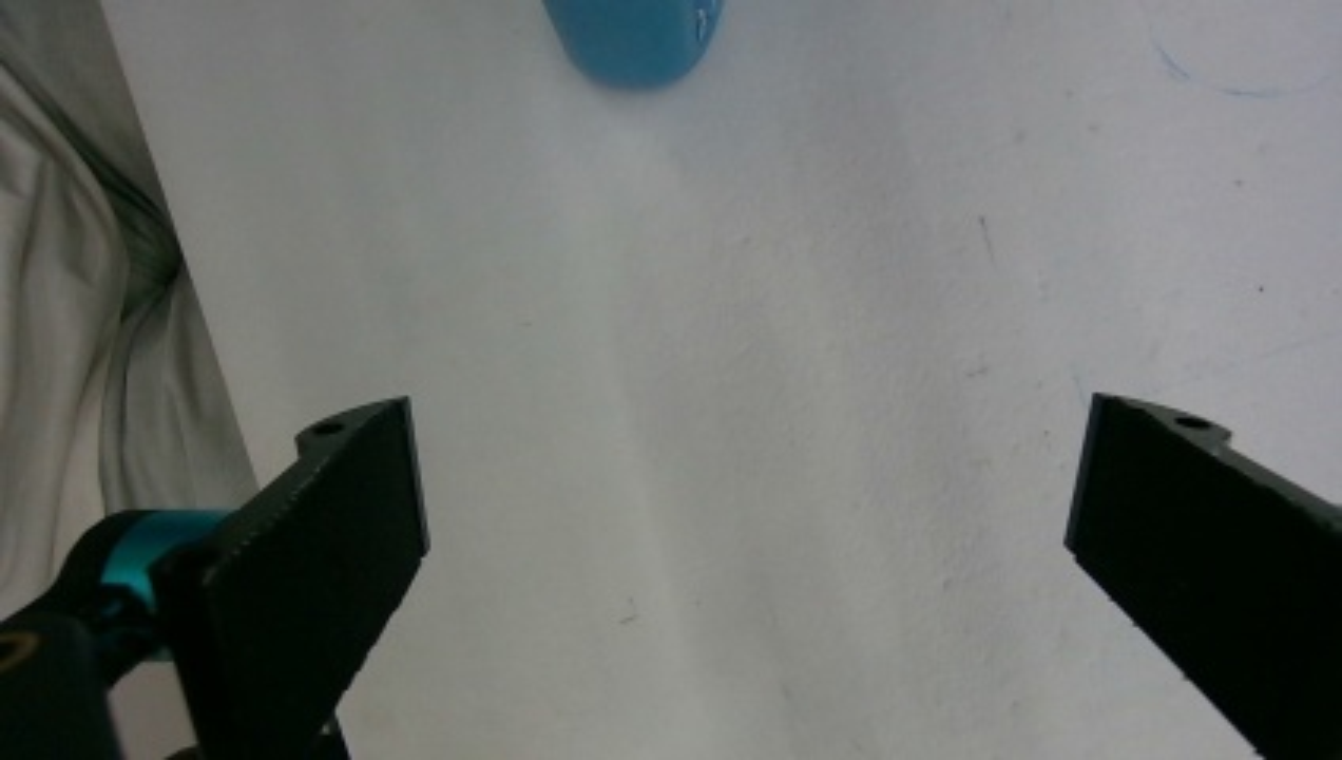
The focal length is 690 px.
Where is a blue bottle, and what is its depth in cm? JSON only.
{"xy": [634, 39], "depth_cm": 17.3}
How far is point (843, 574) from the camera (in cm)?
20.9
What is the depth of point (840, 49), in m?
0.206
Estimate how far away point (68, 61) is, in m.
0.330
